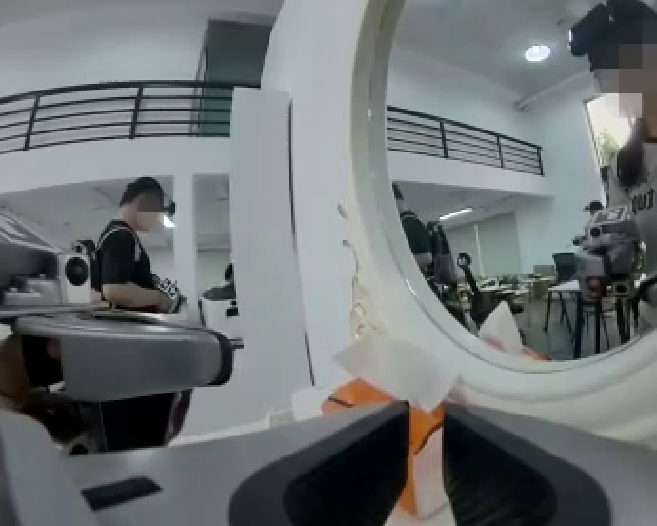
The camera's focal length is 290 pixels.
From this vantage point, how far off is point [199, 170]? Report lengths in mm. about 3498 mm
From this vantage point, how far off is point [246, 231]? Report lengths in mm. about 1158 mm
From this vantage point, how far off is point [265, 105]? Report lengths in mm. about 1213 mm
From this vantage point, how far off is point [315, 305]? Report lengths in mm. about 963 mm
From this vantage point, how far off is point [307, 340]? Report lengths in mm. about 1140 mm
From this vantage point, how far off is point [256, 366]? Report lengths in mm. about 1119 mm
